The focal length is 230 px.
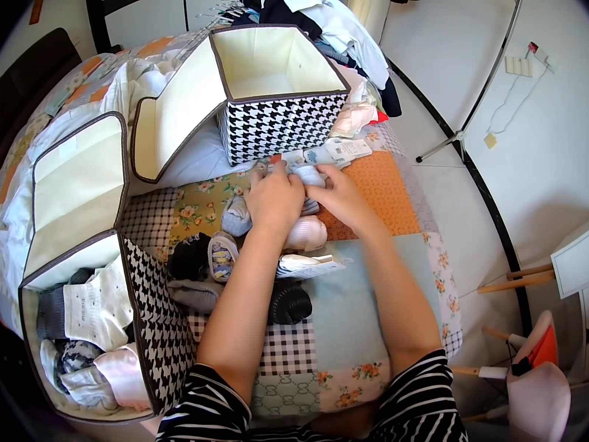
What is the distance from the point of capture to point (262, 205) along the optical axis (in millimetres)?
306

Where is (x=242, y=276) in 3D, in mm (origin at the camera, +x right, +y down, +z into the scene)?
(-64, 67, 264)

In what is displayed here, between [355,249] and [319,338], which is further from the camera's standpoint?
[355,249]

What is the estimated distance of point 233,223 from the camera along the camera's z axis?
12.54 inches

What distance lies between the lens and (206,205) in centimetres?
38.3

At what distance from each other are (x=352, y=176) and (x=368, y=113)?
6.59 inches

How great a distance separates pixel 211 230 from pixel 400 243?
323mm

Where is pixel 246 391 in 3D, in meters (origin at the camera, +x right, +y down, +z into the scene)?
(-0.061, 0.212, 0.217)

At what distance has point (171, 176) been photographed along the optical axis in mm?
353

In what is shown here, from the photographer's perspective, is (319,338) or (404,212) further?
(404,212)

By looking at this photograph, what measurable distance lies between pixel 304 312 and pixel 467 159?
5.199 ft

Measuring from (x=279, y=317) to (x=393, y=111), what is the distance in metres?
0.858

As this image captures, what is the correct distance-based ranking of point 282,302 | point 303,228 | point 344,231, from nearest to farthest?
point 282,302 → point 303,228 → point 344,231

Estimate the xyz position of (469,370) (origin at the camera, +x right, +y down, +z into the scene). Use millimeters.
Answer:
(632, 557, 497)

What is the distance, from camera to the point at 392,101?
75.0 cm

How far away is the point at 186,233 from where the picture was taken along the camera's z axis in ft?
1.169

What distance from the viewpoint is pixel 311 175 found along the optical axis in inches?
13.82

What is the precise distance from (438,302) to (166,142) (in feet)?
1.797

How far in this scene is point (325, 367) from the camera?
10.56 inches

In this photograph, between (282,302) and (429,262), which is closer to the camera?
(282,302)

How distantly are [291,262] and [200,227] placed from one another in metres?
0.185

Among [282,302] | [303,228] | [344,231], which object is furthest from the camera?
[344,231]

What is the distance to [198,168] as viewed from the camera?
38.3 cm
